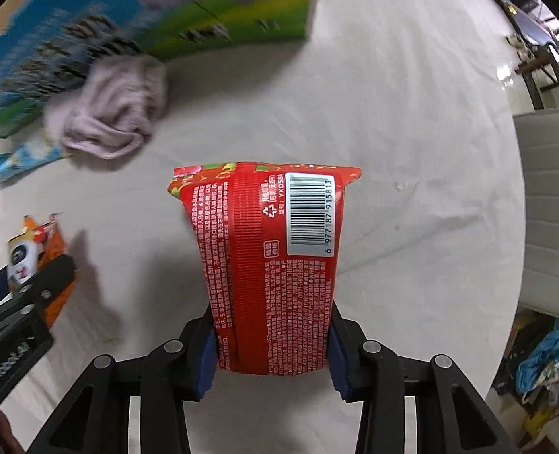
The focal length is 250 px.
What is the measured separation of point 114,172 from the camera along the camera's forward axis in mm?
134

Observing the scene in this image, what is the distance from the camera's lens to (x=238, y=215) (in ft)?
0.262

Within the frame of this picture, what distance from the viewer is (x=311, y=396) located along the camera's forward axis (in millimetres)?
146

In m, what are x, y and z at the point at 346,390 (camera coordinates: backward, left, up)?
(-0.062, -0.021, -0.050)

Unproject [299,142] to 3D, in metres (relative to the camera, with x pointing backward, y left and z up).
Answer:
(-0.132, -0.011, 0.047)

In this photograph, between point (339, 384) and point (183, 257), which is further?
point (183, 257)

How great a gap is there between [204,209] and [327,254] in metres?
0.045

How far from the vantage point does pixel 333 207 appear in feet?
0.268

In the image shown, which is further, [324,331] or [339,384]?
[324,331]

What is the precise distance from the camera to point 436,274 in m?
0.138

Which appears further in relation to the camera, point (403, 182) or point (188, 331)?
point (403, 182)

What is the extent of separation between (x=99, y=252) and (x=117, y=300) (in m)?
0.036

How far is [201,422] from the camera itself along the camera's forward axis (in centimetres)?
14.9

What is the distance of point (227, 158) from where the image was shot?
0.133 m

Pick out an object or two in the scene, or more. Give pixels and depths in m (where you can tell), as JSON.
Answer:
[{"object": "grey cushioned seat", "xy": [555, 203]}, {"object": "red snack packet", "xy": [269, 260], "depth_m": 0.083}, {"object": "purple cloth", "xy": [112, 103], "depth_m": 0.114}, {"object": "panda packet", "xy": [32, 252]}]

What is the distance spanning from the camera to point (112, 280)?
140 mm

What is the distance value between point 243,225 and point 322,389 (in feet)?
0.453

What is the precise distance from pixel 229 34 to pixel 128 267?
16.6 centimetres
